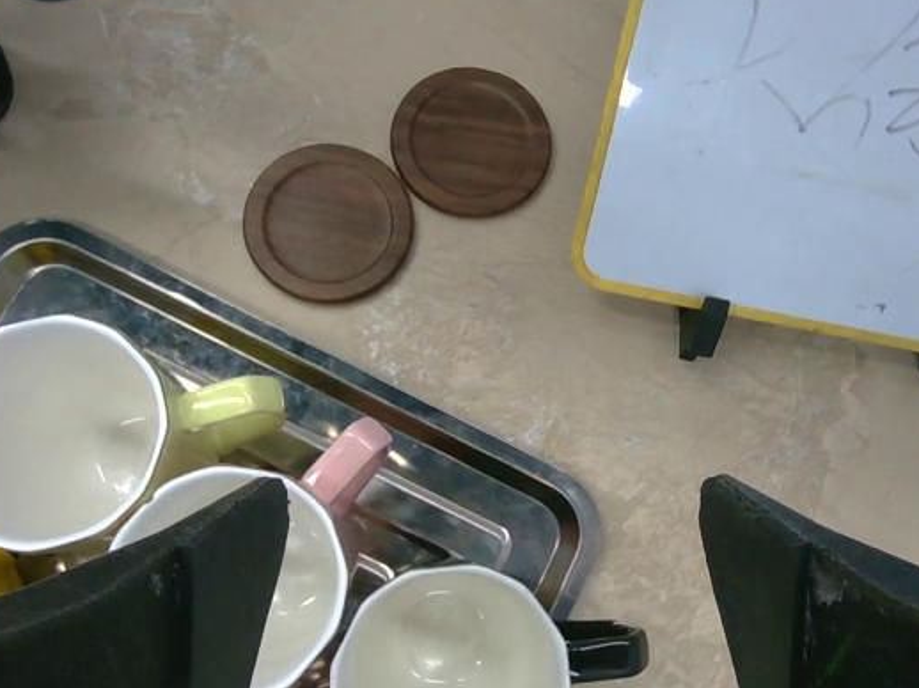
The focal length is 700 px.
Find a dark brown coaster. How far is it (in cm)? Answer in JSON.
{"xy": [472, 140], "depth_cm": 39.0}
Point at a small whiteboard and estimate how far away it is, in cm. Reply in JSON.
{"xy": [827, 153], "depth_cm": 33.4}
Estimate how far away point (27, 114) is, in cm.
37.1
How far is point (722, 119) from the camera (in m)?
0.33
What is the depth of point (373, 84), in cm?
39.4
